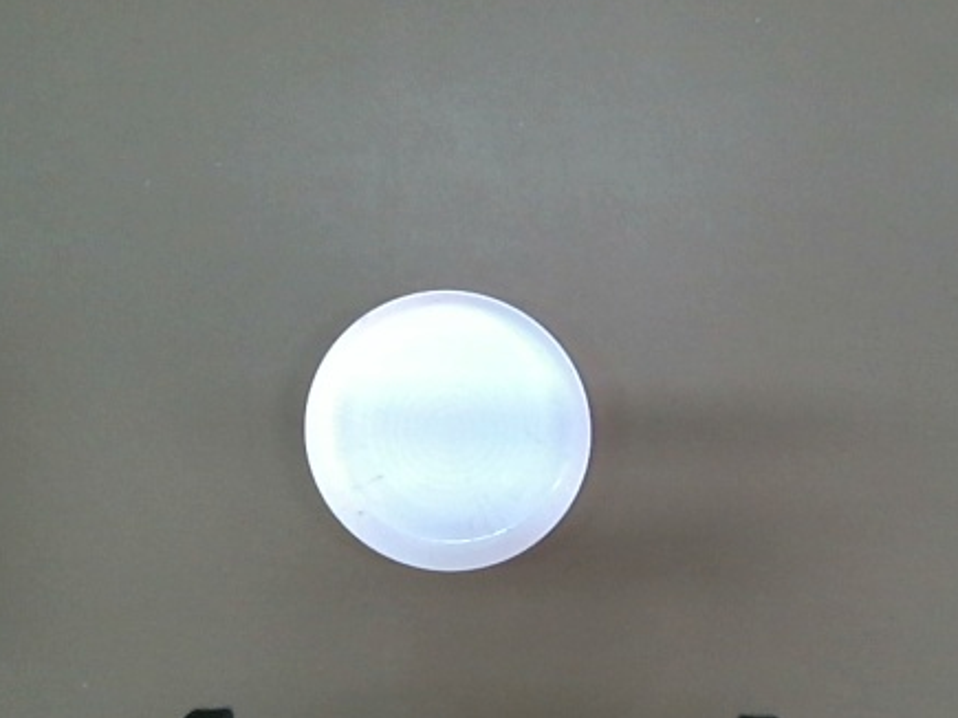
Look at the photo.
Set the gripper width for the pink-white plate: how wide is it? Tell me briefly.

To fit around the pink-white plate, the fingers should spread 18.4 centimeters.

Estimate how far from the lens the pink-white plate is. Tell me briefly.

The pink-white plate lies at roughly 55.9 centimeters from the camera.

